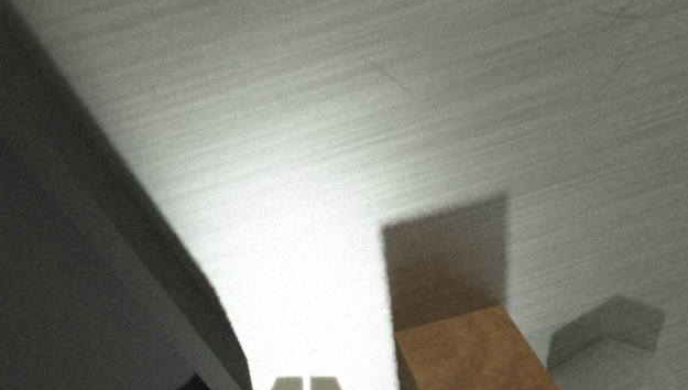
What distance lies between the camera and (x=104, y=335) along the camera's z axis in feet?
0.567

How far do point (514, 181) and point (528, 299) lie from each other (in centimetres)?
4.4

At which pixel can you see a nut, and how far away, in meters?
[619,389], 0.213 meters

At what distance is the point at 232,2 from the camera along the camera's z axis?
14.1 centimetres

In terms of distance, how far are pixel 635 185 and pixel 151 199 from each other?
0.131 meters

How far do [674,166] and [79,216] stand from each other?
0.515 feet

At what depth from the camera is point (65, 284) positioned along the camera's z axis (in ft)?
0.532

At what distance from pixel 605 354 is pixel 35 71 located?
185 millimetres

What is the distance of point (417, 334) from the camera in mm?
201

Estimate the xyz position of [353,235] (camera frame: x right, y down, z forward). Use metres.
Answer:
(0.002, 0.010, 0.180)

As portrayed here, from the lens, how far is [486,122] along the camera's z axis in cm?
17.2

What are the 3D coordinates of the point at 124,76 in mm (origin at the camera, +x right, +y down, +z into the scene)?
(-47, -25, 143)

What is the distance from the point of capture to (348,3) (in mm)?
147

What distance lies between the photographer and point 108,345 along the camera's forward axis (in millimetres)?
175

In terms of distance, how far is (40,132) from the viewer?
122 millimetres
